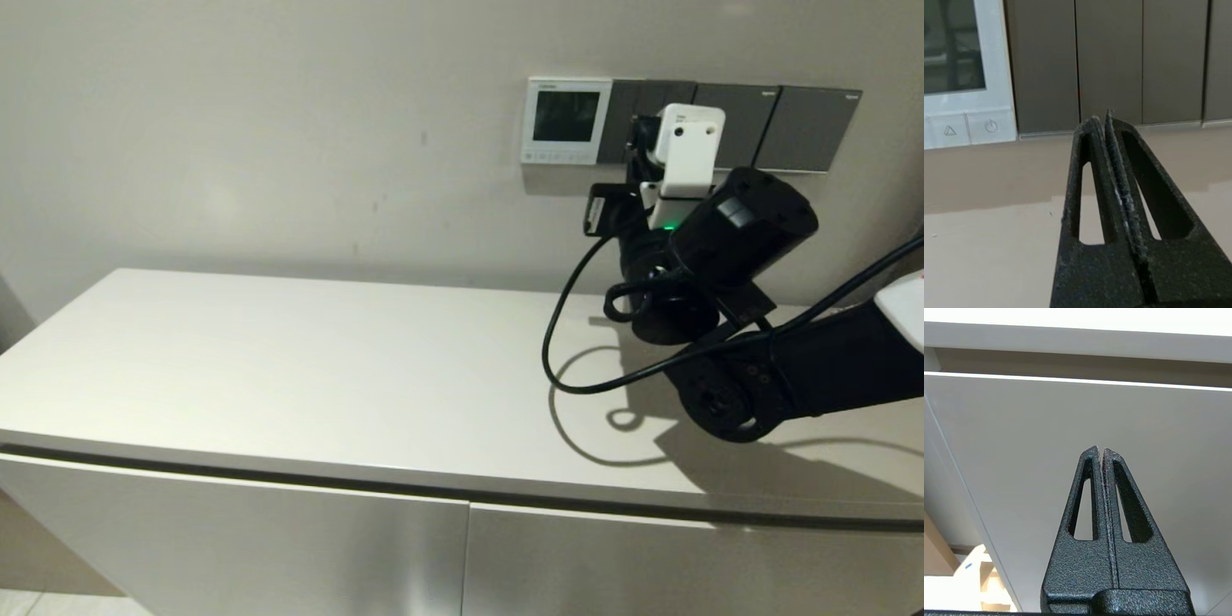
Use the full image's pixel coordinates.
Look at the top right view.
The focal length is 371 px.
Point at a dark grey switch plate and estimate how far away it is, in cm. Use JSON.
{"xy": [1108, 29], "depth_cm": 14.9}
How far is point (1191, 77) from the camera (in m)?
0.16
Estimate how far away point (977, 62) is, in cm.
14.6
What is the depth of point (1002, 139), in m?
0.16
